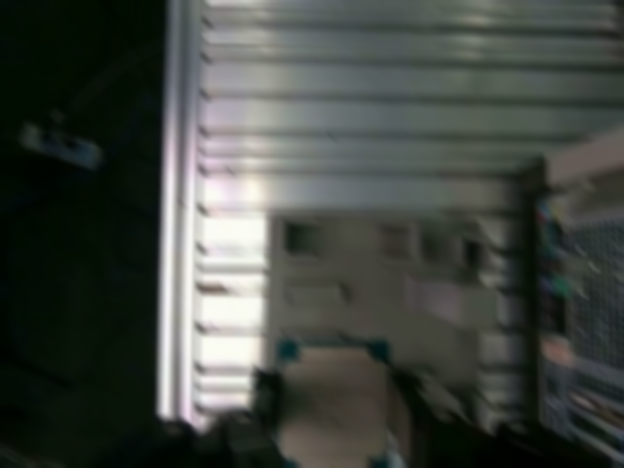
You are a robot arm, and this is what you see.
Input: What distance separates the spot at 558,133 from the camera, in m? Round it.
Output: 0.41 m
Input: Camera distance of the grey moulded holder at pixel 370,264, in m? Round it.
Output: 0.39 m
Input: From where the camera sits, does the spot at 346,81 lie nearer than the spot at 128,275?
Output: yes
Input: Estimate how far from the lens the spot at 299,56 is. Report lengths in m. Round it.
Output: 0.40 m
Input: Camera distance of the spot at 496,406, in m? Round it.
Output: 0.39 m
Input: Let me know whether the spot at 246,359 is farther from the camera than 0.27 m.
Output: yes
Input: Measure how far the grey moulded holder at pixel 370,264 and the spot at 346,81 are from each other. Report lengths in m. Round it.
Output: 0.19 m
